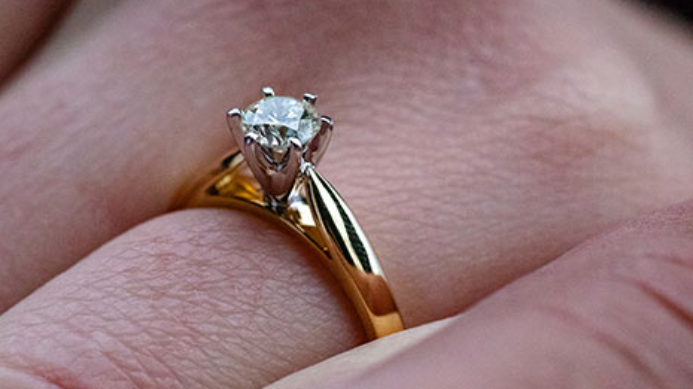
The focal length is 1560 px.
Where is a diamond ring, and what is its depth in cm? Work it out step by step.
Pixel: (298, 195)
Endpoints: (233, 109), (400, 330)
Size in the image = √((400 − 233)² + (330 − 109)²) = 277 px
Actual size ≈ 1.8 cm
Depth = focal length × actual size / size in the image = 1560 × 1.8 / 277 = 10.1 cm
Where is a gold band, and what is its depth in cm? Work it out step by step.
Pixel: (313, 227)
Endpoints: (221, 164), (400, 316)
Size in the image = √((400 − 221)² + (316 − 164)²) = 235 px
Actual size ≈ 1.5 cm
Depth = focal length × actual size / size in the image = 1560 × 1.5 / 235 = 10.0 cm
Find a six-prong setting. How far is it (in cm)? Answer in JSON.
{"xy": [280, 140], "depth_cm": 10.1}
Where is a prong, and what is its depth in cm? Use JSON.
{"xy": [285, 172], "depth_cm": 10.2}
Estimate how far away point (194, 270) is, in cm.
10.1
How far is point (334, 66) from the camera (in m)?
0.12
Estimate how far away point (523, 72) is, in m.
0.11
